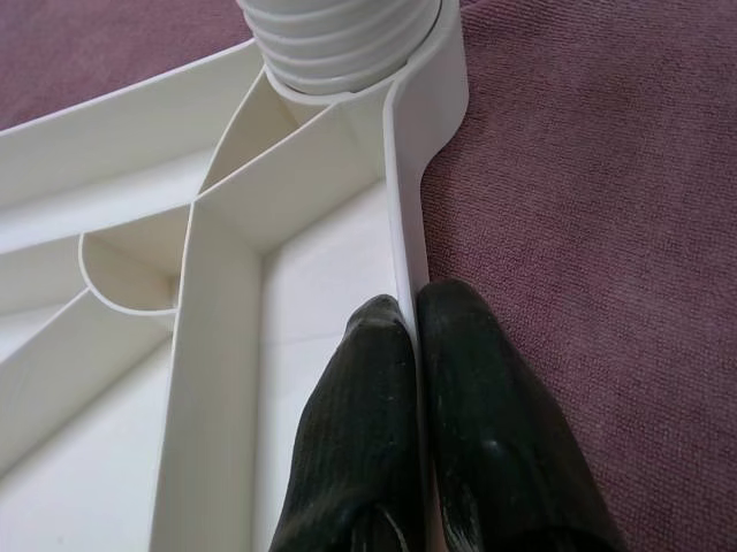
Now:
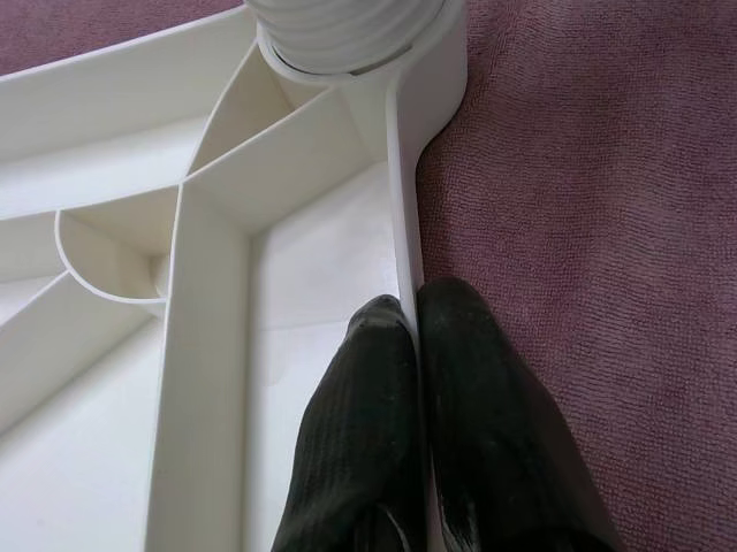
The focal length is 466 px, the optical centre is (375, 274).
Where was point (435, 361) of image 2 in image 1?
on the gripper
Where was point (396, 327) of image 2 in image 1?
on the gripper
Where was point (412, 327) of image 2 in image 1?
on the gripper
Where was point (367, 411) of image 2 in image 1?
on the gripper
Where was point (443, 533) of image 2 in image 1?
on the gripper
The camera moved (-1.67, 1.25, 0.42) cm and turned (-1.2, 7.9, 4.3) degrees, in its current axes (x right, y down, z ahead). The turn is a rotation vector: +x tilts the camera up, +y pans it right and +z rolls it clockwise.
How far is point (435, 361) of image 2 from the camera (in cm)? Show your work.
In image 1: it moves with the camera, so can't triangulate
Estimated depth ~ 7.1 cm
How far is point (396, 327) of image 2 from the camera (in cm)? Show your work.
In image 1: it moves with the camera, so can't triangulate
Estimated depth ~ 7.8 cm
